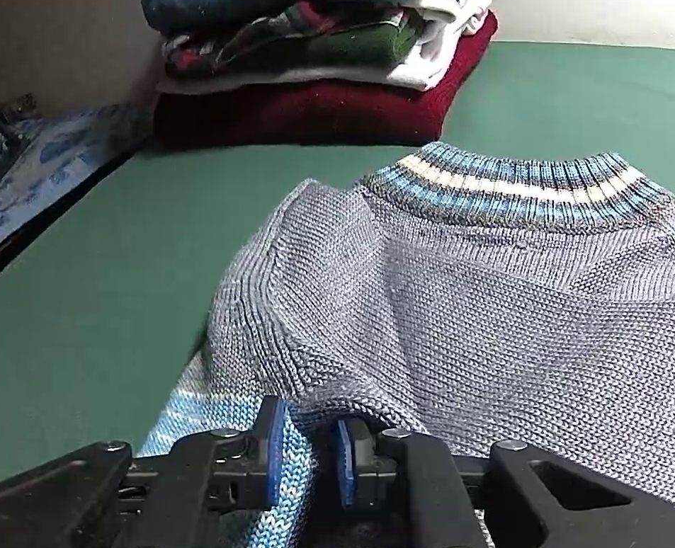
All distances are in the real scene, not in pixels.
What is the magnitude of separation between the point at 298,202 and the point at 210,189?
13.1 centimetres

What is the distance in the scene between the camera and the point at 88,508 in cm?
6.7

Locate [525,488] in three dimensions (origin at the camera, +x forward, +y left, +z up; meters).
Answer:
(0.075, -0.030, -0.034)

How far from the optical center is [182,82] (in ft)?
1.344

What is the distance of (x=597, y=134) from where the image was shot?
12.14 inches

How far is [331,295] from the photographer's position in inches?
8.93

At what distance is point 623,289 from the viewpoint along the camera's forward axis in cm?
19.9

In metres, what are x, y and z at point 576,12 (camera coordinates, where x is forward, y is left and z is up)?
(0.431, -0.235, 0.254)

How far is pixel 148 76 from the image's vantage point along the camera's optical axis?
729mm

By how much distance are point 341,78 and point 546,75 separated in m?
0.179

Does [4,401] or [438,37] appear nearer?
[4,401]

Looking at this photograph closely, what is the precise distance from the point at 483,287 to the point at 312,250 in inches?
3.11

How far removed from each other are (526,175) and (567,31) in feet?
0.992

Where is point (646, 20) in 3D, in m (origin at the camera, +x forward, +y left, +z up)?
(0.401, -0.299, 0.243)

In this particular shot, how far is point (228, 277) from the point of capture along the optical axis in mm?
240

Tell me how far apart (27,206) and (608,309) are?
559 mm

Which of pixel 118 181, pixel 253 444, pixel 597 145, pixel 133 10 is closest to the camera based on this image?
pixel 253 444

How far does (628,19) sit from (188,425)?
0.506 m

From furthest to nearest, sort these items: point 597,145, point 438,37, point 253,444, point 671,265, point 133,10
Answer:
point 133,10
point 438,37
point 597,145
point 671,265
point 253,444

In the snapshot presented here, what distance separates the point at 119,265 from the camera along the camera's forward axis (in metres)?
0.327

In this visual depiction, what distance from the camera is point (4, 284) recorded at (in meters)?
0.356

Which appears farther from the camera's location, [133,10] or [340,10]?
[133,10]

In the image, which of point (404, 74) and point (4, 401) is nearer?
point (4, 401)
